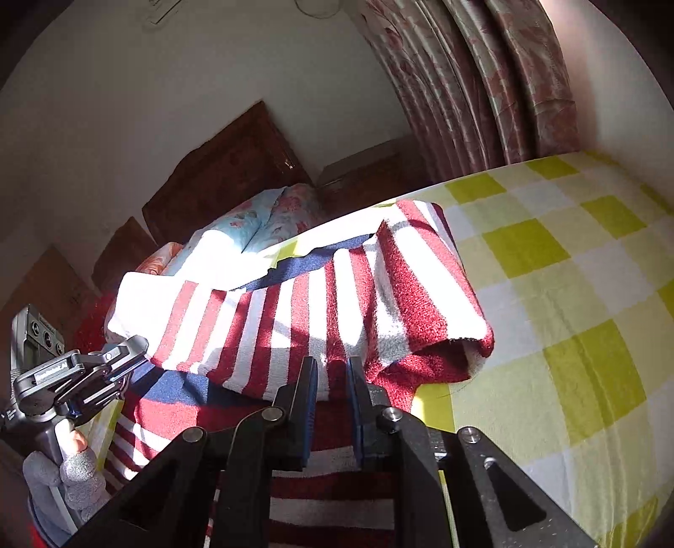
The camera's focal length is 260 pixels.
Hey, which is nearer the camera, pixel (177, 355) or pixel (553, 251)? Pixel (553, 251)
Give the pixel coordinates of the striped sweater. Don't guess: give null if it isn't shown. (274, 312)
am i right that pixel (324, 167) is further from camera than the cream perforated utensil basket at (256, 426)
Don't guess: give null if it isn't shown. null
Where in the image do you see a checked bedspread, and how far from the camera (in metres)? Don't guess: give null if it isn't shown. (547, 261), 0.131 m
